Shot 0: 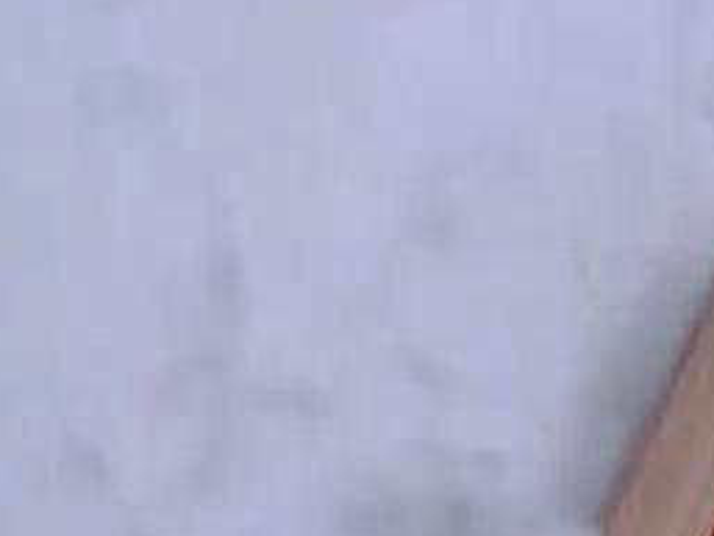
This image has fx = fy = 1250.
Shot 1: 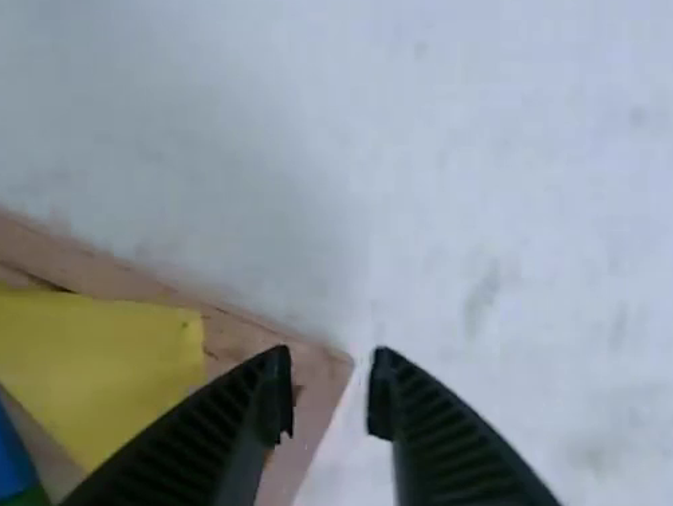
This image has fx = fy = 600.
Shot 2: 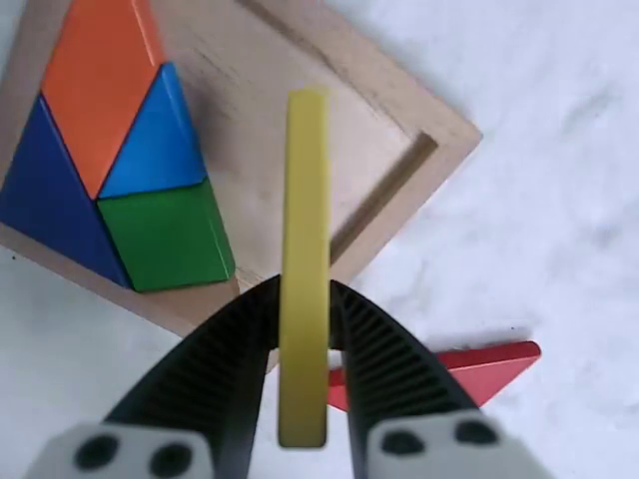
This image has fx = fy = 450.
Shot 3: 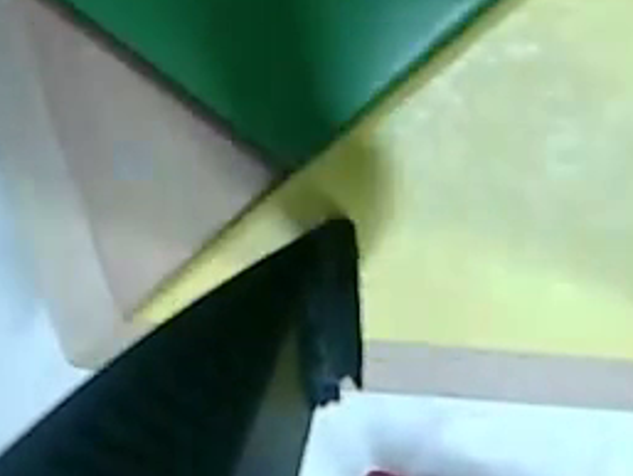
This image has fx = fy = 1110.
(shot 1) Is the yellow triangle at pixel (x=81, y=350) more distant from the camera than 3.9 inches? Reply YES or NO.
YES
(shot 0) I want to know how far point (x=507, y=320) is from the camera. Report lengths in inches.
about 5.2 inches
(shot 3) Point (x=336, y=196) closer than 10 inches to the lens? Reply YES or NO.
YES
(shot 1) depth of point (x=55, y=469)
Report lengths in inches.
about 5.9 inches
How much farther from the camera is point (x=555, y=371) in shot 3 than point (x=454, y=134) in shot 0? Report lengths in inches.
1.2 inches
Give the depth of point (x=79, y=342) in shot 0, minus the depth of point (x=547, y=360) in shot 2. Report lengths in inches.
-1.8 inches
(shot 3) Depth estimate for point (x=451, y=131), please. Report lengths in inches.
about 5.5 inches
